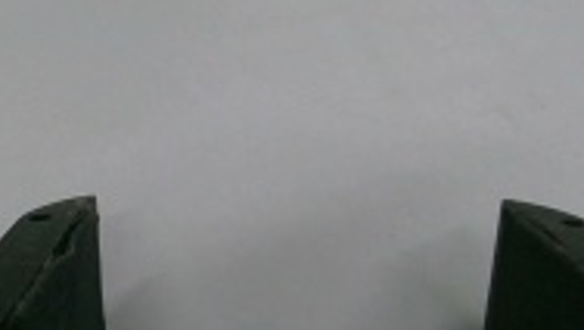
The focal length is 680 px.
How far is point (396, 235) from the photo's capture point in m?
0.121

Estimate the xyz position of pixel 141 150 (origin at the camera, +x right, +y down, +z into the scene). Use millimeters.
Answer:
(-29, -3, 127)

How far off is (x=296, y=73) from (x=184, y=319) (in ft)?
0.187

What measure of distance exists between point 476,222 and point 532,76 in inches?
1.51

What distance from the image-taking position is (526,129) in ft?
0.445

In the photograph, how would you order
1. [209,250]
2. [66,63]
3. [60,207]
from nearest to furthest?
[60,207]
[209,250]
[66,63]

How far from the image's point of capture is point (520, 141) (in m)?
0.134

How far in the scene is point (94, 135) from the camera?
12.9 centimetres

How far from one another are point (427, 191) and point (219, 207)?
0.125ft

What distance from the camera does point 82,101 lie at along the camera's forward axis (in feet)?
0.436

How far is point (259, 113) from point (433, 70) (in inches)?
1.48

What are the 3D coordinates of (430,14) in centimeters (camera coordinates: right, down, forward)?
(2.9, -3.2, 15.2)

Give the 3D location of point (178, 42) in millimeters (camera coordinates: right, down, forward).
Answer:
(-24, -26, 143)

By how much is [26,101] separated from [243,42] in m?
0.046

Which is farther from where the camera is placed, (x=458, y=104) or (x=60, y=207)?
(x=458, y=104)

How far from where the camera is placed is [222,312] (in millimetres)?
110

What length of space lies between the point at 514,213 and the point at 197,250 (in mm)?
53

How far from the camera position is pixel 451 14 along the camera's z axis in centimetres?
15.2

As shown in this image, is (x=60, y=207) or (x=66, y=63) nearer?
(x=60, y=207)

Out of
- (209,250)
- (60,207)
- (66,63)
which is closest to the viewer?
(60,207)

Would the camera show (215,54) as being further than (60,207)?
Yes

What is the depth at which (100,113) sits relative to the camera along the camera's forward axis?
131 millimetres

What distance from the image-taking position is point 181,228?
0.389ft
